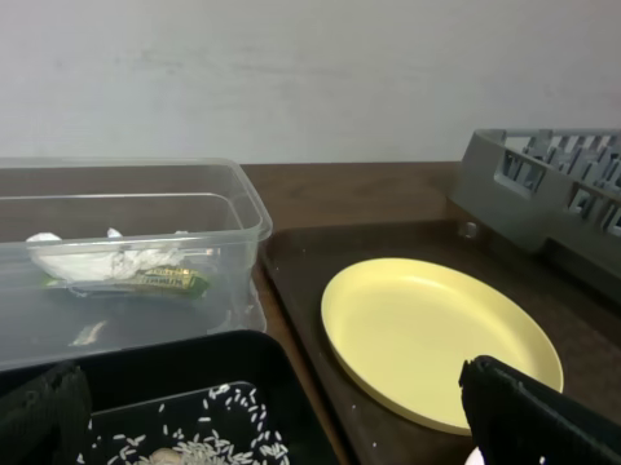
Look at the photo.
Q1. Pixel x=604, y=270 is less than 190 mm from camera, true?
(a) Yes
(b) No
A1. b

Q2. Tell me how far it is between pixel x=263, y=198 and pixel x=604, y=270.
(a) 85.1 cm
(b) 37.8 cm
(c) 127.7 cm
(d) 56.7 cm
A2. b

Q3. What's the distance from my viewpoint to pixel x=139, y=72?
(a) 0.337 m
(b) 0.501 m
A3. b

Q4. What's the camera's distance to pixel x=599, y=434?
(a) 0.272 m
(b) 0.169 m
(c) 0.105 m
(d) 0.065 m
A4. d

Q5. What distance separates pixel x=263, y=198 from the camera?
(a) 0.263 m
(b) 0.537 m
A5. b

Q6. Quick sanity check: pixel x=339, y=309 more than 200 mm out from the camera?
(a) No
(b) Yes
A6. b

